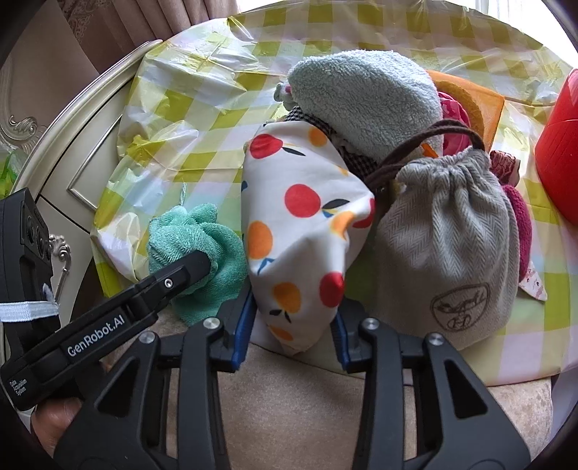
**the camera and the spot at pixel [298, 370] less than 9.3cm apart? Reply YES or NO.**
NO

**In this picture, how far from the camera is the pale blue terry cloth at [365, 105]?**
About 10.9cm

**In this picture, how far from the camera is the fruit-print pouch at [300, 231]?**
About 8.4cm

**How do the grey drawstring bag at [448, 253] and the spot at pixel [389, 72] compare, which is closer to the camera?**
The grey drawstring bag at [448, 253]

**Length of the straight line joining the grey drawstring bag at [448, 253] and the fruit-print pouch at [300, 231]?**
About 6.1cm

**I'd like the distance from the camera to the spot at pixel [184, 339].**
About 6.6cm

